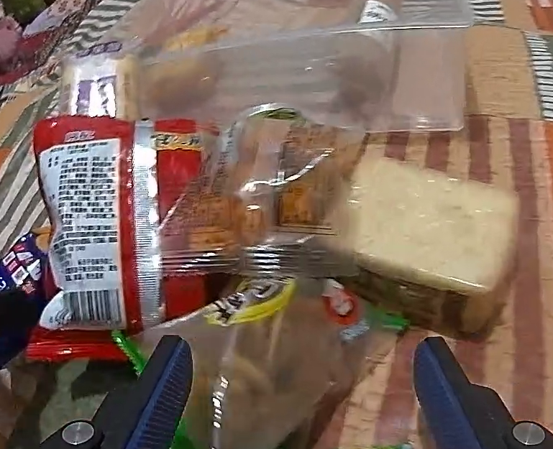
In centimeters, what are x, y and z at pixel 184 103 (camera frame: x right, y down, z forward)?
(-5.7, -7.4, 26.2)

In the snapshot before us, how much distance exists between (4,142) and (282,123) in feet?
1.362

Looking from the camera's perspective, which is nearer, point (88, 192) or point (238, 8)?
point (88, 192)

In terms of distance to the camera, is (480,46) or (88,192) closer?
(88,192)

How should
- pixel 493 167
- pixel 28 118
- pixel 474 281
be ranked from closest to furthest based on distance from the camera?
pixel 474 281, pixel 493 167, pixel 28 118

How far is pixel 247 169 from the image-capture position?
0.159m

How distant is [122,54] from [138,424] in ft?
0.661

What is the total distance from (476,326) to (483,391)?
8.1 centimetres

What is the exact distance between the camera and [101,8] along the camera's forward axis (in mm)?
640

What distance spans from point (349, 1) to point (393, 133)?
0.454 feet

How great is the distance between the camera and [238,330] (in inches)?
5.29

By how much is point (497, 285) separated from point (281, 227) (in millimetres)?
79

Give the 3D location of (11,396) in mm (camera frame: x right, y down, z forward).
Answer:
(-141, 89, 192)

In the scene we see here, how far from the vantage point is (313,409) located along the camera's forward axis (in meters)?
0.152

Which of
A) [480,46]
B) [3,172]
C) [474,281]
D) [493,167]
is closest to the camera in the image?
[474,281]

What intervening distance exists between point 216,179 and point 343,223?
4.9cm

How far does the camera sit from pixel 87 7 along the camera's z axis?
100.0 centimetres

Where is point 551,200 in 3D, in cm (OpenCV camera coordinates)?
(13.6, -1.3, 19.1)

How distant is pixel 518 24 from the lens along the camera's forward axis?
1.250ft

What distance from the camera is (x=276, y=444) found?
0.420 ft

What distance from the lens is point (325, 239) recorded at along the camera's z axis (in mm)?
152

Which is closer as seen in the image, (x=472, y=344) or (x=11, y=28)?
(x=472, y=344)

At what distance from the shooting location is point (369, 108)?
0.239m
